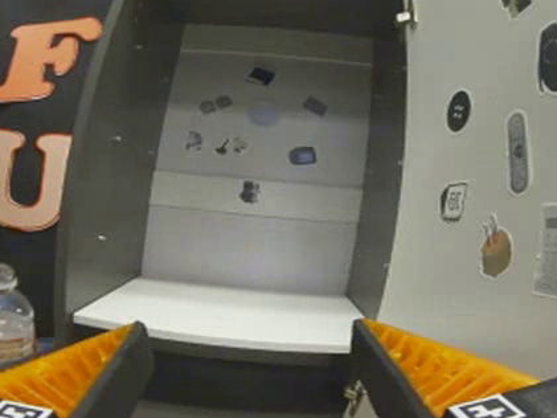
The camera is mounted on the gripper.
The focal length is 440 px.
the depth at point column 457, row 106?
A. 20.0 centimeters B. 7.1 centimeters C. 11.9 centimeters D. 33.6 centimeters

D

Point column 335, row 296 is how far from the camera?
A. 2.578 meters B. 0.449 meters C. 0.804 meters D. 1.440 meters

C

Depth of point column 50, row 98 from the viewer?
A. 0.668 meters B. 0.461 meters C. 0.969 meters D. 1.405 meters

C

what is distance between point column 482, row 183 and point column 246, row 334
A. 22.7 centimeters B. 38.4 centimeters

B

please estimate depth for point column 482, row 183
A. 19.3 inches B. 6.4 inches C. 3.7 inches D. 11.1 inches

D

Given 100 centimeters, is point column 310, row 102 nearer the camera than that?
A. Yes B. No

A

